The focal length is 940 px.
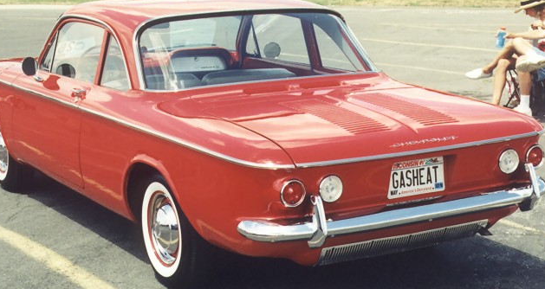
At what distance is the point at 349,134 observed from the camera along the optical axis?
4.78 m

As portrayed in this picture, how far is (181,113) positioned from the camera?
5294 millimetres

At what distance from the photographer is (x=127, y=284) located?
5.47 m

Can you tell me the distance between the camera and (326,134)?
15.6ft

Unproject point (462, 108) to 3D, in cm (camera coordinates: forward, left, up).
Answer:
(542, -109, 21)

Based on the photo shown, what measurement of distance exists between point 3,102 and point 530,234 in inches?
163

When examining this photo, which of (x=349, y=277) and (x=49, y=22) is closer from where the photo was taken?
(x=349, y=277)

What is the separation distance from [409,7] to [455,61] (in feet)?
44.6

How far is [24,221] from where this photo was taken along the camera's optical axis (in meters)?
6.92

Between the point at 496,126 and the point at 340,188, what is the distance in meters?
1.08

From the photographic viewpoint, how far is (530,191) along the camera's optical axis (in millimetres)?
5168

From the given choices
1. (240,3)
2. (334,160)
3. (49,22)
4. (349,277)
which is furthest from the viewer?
(49,22)

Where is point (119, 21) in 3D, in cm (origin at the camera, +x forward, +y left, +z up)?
(617, 101, 81)

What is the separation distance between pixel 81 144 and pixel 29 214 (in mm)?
1262

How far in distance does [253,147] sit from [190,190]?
53cm

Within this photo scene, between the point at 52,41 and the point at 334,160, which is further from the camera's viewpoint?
the point at 52,41

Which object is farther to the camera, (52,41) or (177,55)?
(52,41)

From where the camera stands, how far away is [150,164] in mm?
5316

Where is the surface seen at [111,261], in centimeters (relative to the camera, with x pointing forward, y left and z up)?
(591, 101, -74)

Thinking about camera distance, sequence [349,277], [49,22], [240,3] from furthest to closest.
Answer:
[49,22] > [240,3] > [349,277]

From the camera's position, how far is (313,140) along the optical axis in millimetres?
4671

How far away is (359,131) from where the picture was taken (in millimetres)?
4830

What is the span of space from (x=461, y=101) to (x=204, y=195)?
176 cm
